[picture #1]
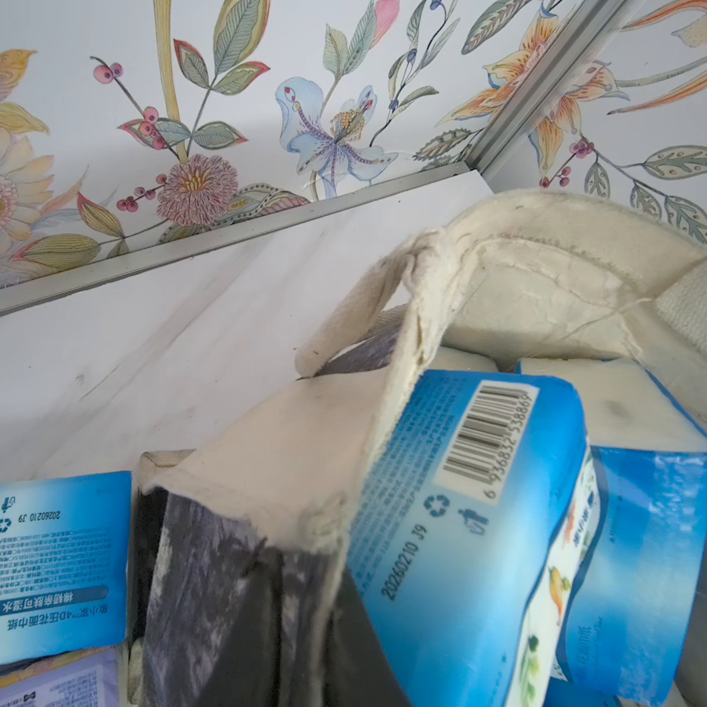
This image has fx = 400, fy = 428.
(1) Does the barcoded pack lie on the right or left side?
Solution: right
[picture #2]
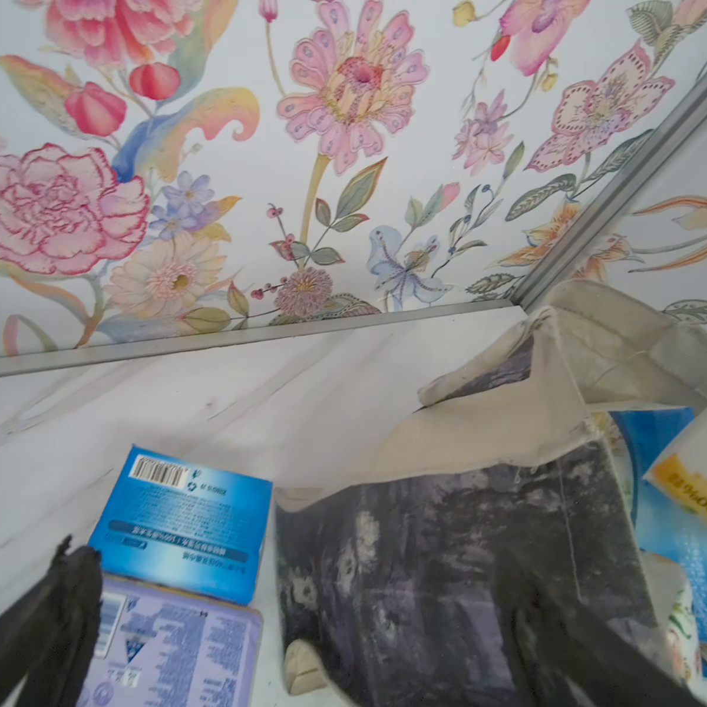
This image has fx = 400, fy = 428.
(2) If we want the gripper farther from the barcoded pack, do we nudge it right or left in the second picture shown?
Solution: right
